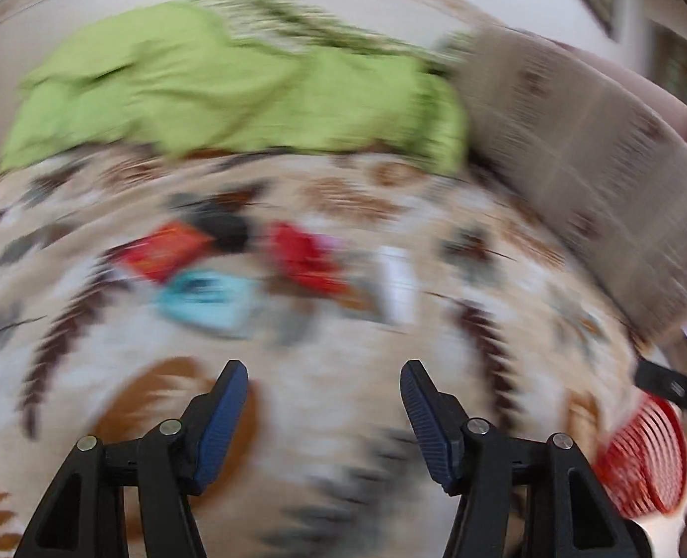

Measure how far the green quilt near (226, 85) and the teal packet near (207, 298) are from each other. 42.3 cm
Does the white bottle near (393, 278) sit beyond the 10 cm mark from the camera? yes
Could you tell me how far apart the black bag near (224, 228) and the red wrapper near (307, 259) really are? 8.8 cm
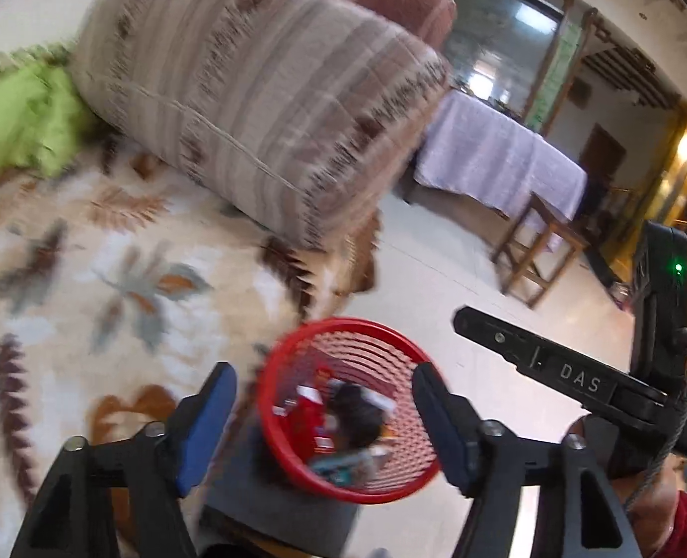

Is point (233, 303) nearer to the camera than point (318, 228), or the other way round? point (233, 303)
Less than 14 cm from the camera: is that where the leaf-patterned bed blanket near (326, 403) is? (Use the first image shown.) no
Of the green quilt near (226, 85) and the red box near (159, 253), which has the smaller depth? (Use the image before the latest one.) the red box
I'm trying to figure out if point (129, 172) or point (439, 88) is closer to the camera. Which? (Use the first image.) point (129, 172)
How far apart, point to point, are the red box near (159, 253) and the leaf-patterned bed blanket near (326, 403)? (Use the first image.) 19.9 cm
